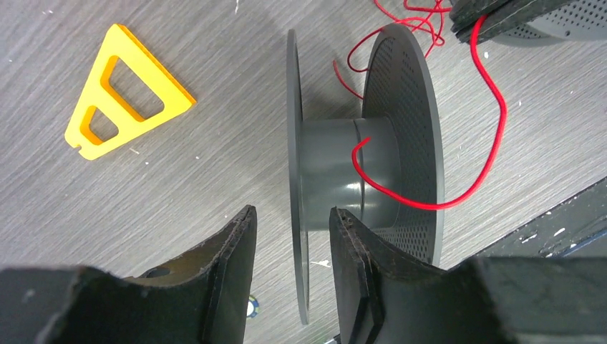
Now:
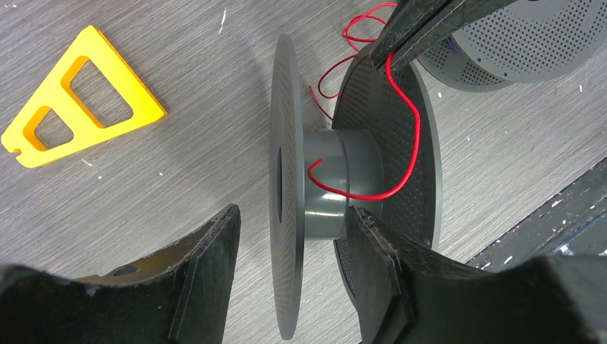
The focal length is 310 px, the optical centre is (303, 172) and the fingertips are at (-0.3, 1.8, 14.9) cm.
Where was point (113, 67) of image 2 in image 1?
[141, 63]
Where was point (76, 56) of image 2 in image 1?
[108, 56]
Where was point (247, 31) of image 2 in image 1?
[263, 6]
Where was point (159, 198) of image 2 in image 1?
[199, 179]
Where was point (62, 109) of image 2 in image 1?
[105, 107]
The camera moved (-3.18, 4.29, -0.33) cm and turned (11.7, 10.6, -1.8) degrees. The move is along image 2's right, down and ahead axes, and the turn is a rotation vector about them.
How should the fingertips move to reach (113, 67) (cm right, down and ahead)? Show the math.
Match in image 1: (141, 63)
Lens distortion: small
With the camera's turn undone = (141, 63) rotated by (-11.7, -10.6, 1.8) degrees = (74, 115)
Shift in y = 115 − 67 = 48 px
Pixels from centre = 115 − 172 = -57 px
Depth = (focal length × move down − pixels from centre × move ahead) / shift = (310 × 4.29 − (-57) × (-0.33)) / 48 = (1329.9 − 18.81) / 48 = 1311.09 / 48 = 27.3 cm
Right of the camera ≈ -16.9 cm
Down from the camera ≈ -9.3 cm
Offset = (right, down, depth) − fingertips = (-16.9, -9.3, 27.3) − (-0.3, 1.8, 14.9) = (-16.6, -11.1, 12.4) cm
Between the fingers? no
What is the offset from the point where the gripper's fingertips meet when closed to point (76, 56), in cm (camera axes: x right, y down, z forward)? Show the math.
Match in image 1: (108, 56)
Lens distortion: small
With the camera's turn undone = (108, 56) rotated by (-11.7, -10.6, 1.8) degrees = (35, 105)
Shift in y = 105 − 56 = 49 px
Pixels from centre = 105 − 172 = -67 px
Depth = (focal length × move down − pixels from centre × move ahead) / shift = (310 × 4.29 − (-67) × (-0.33)) / 49 = (1329.9 − 22.11) / 49 = 1307.79 / 49 = 26.7 cm
Right of the camera ≈ -19.8 cm
Down from the camera ≈ -10.2 cm
Offset = (right, down, depth) − fingertips = (-19.8, -10.2, 26.7) − (-0.3, 1.8, 14.9) = (-19.5, -12.0, 11.8) cm
Between the fingers? no
